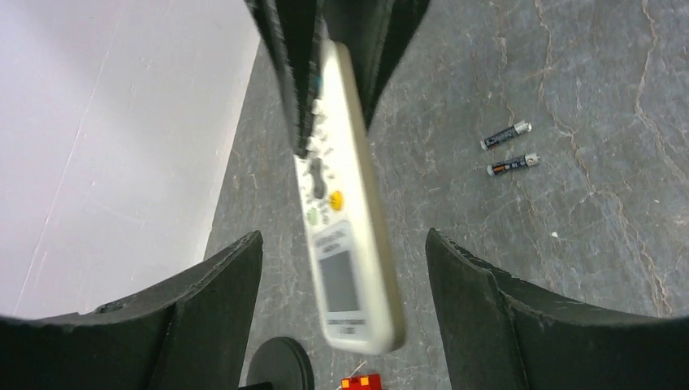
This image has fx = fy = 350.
Looking at the batteries at (513, 165) and point (592, 274), what sits nearer the lens is point (592, 274).
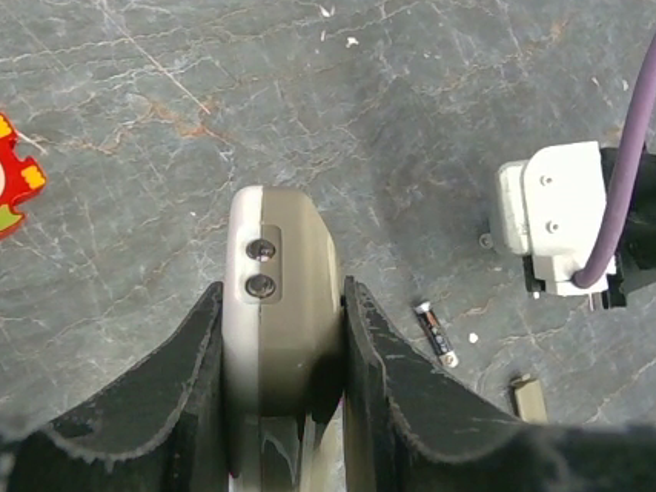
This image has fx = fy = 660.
Looking at the remote control at (289, 248) and point (595, 113), what sits nearer the lens is the remote control at (289, 248).
